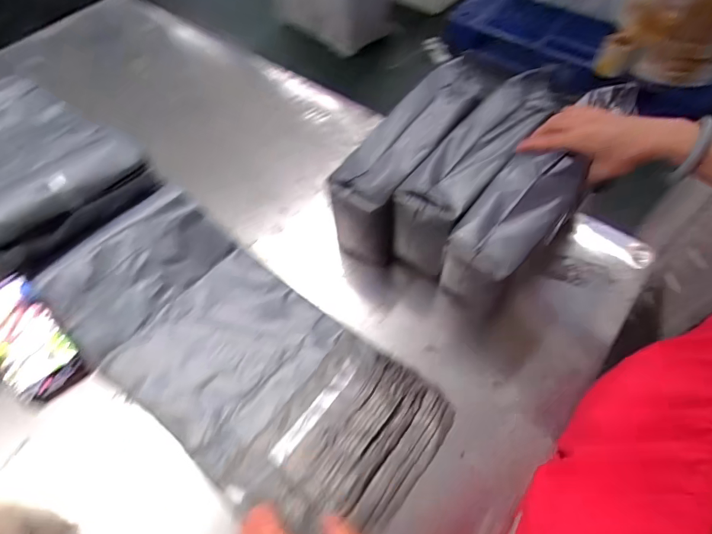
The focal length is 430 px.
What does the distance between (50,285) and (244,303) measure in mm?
257

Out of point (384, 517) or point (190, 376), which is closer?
point (384, 517)

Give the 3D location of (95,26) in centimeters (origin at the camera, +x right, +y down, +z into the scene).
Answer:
(-57.3, -52.9, 93.8)

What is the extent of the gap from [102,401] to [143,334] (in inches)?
4.30

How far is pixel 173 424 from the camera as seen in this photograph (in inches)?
19.48

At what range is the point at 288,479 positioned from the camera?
45.7 centimetres

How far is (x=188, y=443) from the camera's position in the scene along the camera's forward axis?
0.481 metres

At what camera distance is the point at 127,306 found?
1.860 feet

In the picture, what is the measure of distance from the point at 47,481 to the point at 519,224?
66.1cm

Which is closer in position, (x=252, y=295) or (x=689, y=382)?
(x=689, y=382)

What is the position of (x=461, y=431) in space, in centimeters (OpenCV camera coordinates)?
(12.7, 19.8, 51.3)

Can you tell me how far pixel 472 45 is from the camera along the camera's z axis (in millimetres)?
2489

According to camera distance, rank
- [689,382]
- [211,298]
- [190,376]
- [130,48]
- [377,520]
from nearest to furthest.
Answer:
[689,382], [377,520], [190,376], [211,298], [130,48]

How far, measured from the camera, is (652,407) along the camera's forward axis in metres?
0.249

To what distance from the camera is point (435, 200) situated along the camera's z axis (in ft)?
1.750

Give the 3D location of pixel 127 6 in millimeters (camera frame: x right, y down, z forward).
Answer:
(-506, -579, 947)

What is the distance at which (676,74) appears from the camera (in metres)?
2.221

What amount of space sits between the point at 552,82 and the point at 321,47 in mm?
1399

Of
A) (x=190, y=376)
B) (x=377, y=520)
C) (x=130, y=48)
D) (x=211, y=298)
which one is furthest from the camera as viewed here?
(x=130, y=48)

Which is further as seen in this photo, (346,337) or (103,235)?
(103,235)

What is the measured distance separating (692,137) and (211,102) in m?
0.937

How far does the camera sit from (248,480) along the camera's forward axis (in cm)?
45.4

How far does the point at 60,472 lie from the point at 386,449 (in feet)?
1.361
